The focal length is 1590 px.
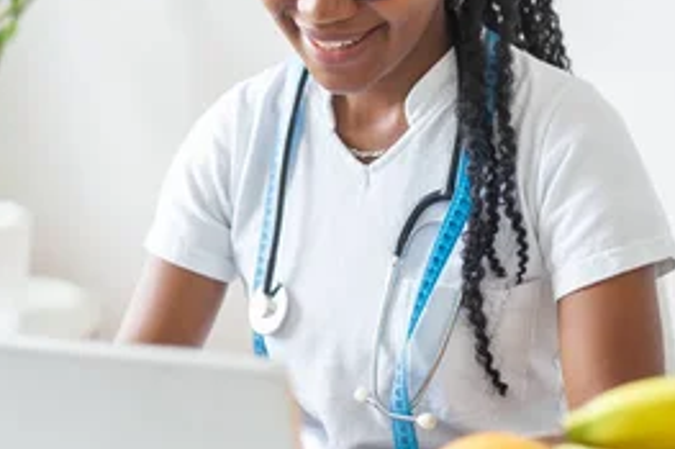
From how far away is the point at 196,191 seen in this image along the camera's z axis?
1661 millimetres

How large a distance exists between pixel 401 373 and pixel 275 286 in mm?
164

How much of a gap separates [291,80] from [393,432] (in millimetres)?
392

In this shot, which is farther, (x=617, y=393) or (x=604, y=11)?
(x=604, y=11)

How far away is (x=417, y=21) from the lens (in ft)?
5.00

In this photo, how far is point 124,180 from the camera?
303 centimetres

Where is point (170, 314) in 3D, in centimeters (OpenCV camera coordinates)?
(-17, 9, 165)

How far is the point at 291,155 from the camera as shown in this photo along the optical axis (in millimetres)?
1628

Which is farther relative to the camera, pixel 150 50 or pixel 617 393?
pixel 150 50

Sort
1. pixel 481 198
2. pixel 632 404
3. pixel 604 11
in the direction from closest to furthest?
pixel 632 404 < pixel 481 198 < pixel 604 11

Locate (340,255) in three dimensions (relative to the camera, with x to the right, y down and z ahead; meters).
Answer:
(0.00, 0.03, 1.56)

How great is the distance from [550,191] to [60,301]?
1515mm

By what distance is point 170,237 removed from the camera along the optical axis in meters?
1.66

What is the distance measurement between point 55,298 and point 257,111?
1289 mm

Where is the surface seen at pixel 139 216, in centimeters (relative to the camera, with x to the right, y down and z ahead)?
(-38, -1, 303)

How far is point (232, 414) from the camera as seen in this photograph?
31.3 inches

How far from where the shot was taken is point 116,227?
3.05 m

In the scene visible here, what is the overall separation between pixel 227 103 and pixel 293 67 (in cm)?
8

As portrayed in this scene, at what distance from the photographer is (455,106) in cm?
157

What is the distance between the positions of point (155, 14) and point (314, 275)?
1462 millimetres

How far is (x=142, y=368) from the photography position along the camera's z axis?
807 millimetres

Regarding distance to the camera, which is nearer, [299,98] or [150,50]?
[299,98]

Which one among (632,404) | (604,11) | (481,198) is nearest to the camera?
(632,404)
